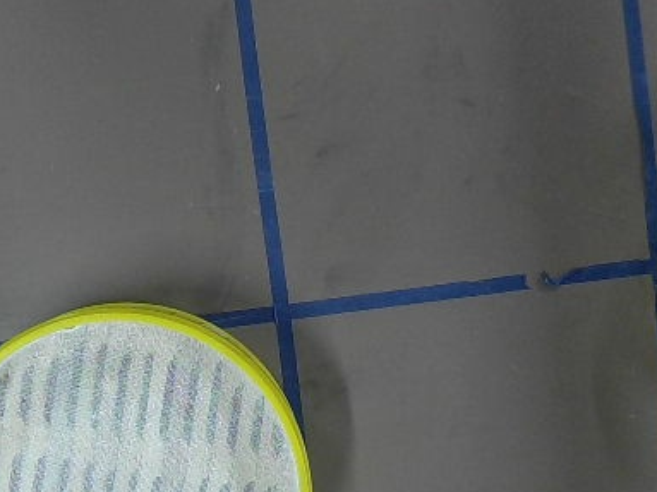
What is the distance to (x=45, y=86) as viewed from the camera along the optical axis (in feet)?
1.592

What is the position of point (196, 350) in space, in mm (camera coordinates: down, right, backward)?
(60, -76, -448)

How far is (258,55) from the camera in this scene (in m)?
0.497

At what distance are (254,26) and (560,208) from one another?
8.70 inches

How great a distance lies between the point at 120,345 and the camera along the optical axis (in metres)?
0.442

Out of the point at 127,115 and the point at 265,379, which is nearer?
the point at 265,379

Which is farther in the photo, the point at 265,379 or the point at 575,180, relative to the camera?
the point at 575,180

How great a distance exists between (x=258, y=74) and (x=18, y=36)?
0.149m

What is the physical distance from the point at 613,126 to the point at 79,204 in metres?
0.336

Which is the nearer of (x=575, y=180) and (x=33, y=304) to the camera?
(x=33, y=304)

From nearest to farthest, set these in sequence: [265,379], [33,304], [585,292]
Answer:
1. [265,379]
2. [33,304]
3. [585,292]

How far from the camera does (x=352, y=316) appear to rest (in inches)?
19.58

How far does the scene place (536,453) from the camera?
1.661 ft

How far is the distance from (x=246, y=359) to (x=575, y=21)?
0.292m

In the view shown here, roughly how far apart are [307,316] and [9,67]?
23.9 cm

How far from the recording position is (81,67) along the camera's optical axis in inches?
19.19

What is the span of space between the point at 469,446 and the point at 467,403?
0.090ft

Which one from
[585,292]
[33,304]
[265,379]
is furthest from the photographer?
[585,292]

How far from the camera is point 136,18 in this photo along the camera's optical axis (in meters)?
0.491

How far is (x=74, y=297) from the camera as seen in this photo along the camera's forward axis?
1.580ft

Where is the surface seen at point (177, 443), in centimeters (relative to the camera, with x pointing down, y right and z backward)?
(11.4, -8.7, -44.7)

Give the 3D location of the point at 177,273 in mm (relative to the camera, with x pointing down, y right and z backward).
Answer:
(17, -94, -488)

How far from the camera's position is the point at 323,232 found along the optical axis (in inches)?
19.58
